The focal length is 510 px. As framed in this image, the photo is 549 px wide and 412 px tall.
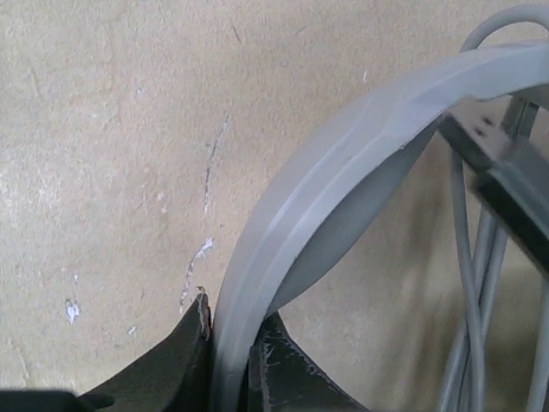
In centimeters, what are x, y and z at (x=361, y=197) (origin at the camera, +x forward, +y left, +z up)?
(11.1, -1.9, 0.2)

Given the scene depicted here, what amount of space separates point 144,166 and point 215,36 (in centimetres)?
5.4

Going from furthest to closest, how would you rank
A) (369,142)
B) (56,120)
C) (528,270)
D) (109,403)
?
(528,270), (56,120), (369,142), (109,403)

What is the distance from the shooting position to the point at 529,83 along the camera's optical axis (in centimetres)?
11.0

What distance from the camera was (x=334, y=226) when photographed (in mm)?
110

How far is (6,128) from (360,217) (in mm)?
135

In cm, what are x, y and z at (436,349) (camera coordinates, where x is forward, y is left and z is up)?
(20.2, -6.5, -5.8)

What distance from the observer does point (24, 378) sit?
0.185m

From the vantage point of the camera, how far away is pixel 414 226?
7.78 inches

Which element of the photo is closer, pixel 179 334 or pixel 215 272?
pixel 179 334

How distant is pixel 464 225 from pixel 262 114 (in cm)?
8.4

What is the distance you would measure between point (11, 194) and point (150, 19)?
0.263 feet

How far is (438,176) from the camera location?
0.648ft

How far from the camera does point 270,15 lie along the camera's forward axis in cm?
18.7

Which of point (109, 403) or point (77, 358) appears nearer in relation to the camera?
point (109, 403)

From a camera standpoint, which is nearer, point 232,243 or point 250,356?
point 250,356

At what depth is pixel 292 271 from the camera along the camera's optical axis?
10.7cm

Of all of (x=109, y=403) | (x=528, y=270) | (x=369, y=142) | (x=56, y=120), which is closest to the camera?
(x=109, y=403)

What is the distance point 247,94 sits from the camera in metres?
0.188

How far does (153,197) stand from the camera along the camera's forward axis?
0.611 ft

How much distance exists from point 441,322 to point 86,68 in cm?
16.5

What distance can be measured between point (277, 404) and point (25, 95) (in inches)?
5.98

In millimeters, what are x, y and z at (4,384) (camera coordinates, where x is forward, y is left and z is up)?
(185, 101, -66)
